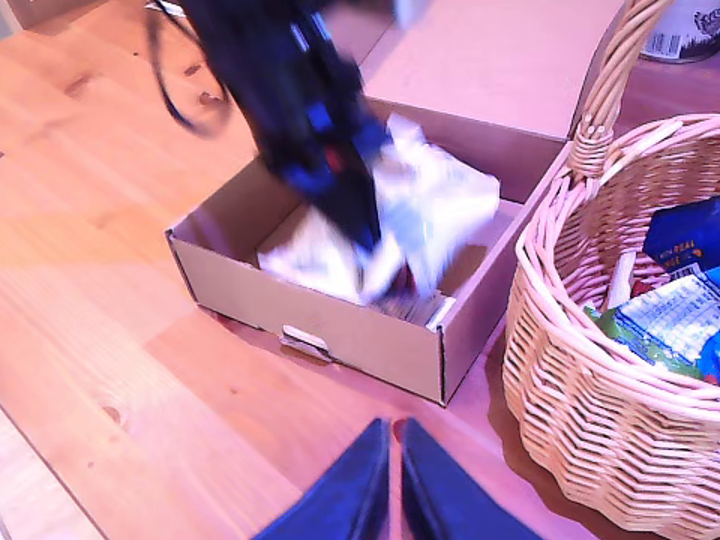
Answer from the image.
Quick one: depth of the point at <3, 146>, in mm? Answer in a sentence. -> The range from the camera to the point at <3, 146> is 669 mm.
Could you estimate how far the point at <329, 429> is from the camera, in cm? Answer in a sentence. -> From the viewpoint of this photo, the point at <329, 429> is 39.4 cm away.
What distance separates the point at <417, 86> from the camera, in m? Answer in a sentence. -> The point at <417, 86> lies at roughly 0.532 m from the camera.
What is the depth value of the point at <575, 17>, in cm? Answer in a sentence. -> The camera is separated from the point at <575, 17> by 53.6 cm.
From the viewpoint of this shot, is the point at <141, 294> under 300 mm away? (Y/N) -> N
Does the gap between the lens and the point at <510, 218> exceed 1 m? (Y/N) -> N
